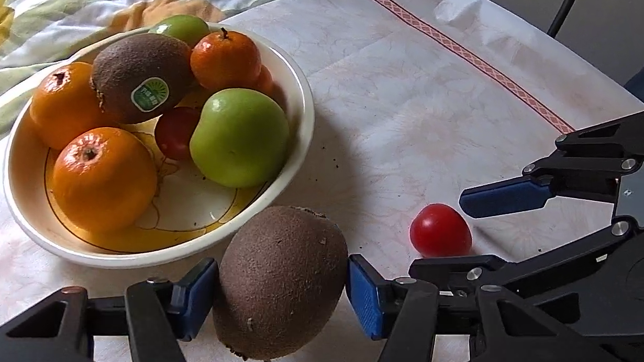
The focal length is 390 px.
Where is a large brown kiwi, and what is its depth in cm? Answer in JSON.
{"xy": [284, 266], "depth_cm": 13.2}
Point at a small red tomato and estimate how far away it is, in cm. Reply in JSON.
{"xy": [441, 233], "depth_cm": 18.9}
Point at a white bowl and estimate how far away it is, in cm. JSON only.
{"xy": [217, 211], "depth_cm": 21.4}
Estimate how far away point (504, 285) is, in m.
0.119
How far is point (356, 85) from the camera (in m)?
0.288
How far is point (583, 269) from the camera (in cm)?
10.0
